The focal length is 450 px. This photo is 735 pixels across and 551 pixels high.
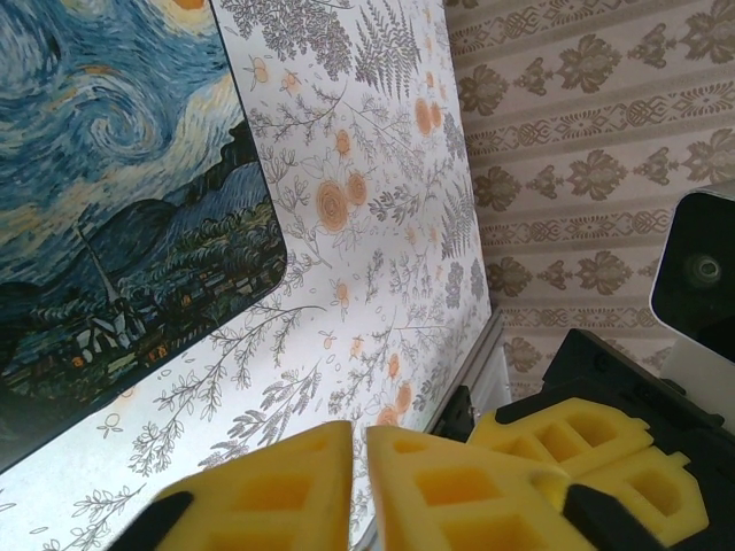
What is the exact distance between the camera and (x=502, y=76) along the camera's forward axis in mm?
610

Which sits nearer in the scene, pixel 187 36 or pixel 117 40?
pixel 117 40

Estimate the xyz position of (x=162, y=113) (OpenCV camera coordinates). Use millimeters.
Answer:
(-64, -50, 136)

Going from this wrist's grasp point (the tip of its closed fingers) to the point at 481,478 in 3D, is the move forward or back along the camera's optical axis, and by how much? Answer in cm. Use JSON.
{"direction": "back", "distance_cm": 2.2}

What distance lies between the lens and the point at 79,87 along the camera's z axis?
115mm

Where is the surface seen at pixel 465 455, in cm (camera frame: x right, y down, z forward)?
(1.6, 3.0, 7.4)

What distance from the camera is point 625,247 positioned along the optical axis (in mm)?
615

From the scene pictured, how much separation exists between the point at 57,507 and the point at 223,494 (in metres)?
0.161

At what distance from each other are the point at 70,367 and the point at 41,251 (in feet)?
0.097

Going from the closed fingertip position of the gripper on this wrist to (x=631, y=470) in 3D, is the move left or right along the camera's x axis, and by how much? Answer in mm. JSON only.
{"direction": "right", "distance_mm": 59}

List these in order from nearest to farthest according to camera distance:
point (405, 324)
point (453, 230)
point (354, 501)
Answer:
1. point (354, 501)
2. point (405, 324)
3. point (453, 230)

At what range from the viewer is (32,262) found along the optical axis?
10.5 centimetres

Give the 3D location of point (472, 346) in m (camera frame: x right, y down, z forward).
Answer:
(0.138, 0.095, 0.611)

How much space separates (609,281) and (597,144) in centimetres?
19.5

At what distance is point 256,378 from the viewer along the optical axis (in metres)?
0.267

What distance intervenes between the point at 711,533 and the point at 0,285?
0.162 metres

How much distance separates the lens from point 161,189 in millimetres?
135

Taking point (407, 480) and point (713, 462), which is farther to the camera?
point (713, 462)

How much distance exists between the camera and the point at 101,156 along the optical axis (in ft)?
0.393

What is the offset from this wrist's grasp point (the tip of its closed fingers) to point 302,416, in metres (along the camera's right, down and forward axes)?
(-0.048, 0.060, 0.208)

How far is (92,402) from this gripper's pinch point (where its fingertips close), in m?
0.078

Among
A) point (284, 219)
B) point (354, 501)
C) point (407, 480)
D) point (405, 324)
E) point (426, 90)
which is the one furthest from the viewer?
point (426, 90)

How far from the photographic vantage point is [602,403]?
0.401 ft

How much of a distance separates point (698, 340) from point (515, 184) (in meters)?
0.559

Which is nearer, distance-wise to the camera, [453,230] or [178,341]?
[178,341]

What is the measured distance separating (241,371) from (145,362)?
0.431 ft

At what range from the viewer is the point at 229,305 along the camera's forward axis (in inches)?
6.16
